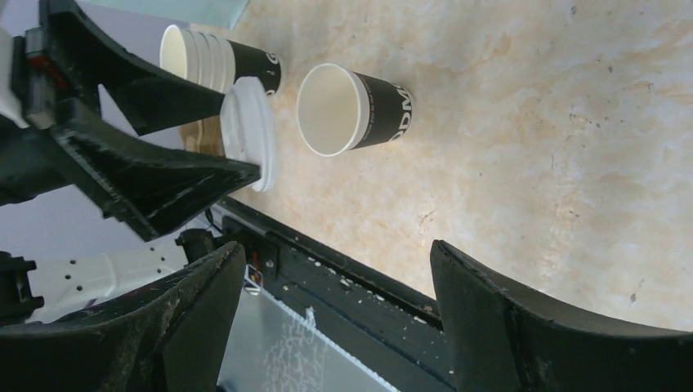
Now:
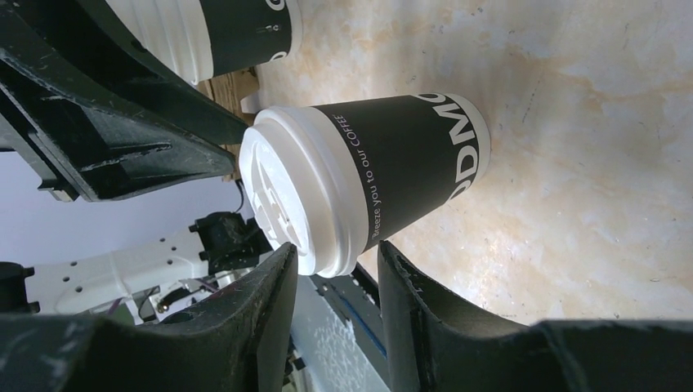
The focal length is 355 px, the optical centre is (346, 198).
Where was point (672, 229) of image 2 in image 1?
[489, 118]
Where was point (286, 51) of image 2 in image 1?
[275, 89]
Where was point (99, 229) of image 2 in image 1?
hidden
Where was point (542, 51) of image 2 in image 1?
[430, 60]
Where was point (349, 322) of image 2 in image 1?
[309, 310]
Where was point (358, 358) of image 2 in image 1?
[316, 345]
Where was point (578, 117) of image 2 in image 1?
[449, 84]
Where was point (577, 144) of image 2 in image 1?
[450, 96]
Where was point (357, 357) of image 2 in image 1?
[316, 346]
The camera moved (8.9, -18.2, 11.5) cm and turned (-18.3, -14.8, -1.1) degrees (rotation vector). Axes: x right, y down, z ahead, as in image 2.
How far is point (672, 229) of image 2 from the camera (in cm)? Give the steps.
In image 1: (489, 118)
Lens distortion: small
Without the rotation = (489, 118) rotated by (18.3, 14.8, 1.1) degrees = (650, -39)
Parallax in y = -39 - 229 = -268 px
Pixels from centre = -39 - 198 = -237 px
Depth = (focal length * move down - pixels from centre * move ahead) / parallax = (355 * (-18.2) - (-237) * 11.5) / (-268) = (-6461 - (-2725.5)) / (-268) = -3735.5 / (-268) = 13.9 cm
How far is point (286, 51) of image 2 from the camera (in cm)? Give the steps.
In image 1: (275, 89)
Lens distortion: small
Without the rotation = (275, 89) rotated by (18.3, 14.8, 1.1) degrees = (368, -51)
Parallax in y = -51 - 51 = -102 px
Pixels from centre = -51 - 198 = -249 px
Depth = (focal length * move down - pixels from centre * move ahead) / parallax = (355 * (-18.2) - (-249) * 11.5) / (-102) = (-6461 - (-2863.5)) / (-102) = -3597.5 / (-102) = 35.3 cm
